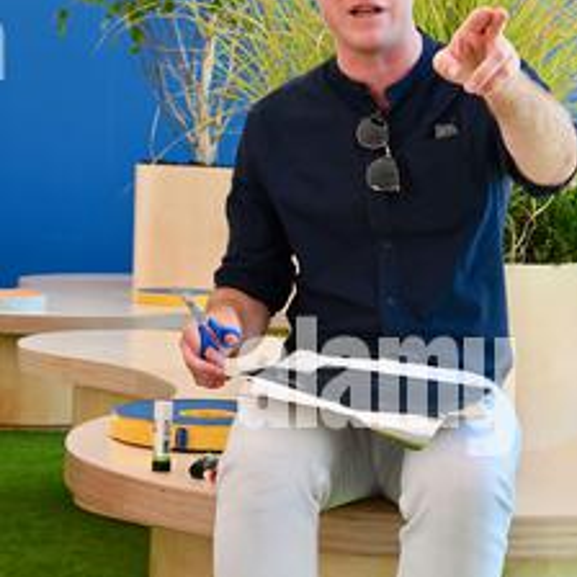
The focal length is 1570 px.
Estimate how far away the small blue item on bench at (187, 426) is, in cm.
240.4
